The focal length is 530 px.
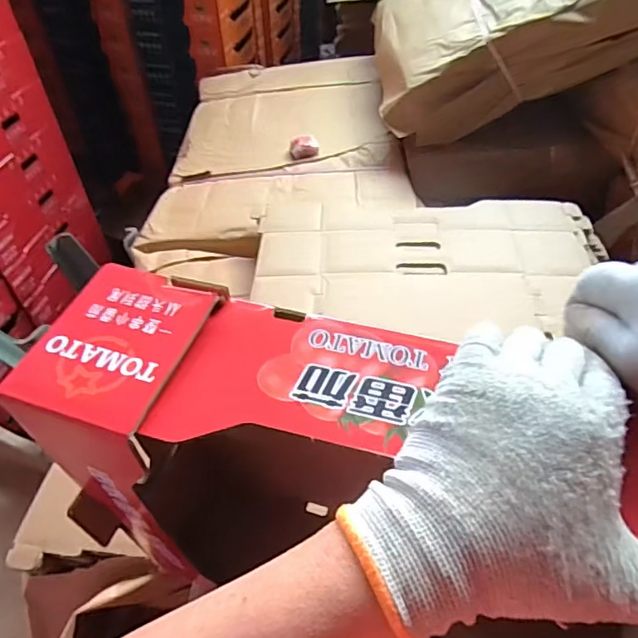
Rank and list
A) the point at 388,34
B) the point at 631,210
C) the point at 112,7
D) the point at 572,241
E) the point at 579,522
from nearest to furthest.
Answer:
1. the point at 579,522
2. the point at 572,241
3. the point at 631,210
4. the point at 388,34
5. the point at 112,7

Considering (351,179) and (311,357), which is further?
(351,179)

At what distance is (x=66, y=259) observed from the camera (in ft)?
4.318

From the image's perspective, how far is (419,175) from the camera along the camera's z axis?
106.0 centimetres

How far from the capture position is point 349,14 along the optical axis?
156.5cm

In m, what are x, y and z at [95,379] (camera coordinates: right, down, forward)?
(-0.113, 0.031, 0.268)

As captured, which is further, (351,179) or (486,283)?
(351,179)

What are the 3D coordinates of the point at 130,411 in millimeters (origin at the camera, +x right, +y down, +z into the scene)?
(-91, 45, 256)

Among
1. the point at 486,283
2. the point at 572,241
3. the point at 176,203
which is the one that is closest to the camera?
the point at 486,283

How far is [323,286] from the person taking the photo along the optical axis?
72.7 cm

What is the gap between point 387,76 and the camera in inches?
43.13

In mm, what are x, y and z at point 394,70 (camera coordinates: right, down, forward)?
(150, -491, 1046)

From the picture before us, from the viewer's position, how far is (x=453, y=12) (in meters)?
1.042

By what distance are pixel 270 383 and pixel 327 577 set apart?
104 mm

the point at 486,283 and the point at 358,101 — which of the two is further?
the point at 358,101

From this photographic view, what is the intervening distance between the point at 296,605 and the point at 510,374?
0.399 ft

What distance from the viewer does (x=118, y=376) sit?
0.883 feet

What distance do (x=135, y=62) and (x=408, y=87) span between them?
3.292 ft

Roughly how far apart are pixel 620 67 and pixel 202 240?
2.630 feet

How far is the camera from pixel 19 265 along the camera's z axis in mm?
1262

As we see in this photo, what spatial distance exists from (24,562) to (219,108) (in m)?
1.045

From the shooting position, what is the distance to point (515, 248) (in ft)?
2.551

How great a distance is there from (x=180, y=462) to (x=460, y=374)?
0.306m
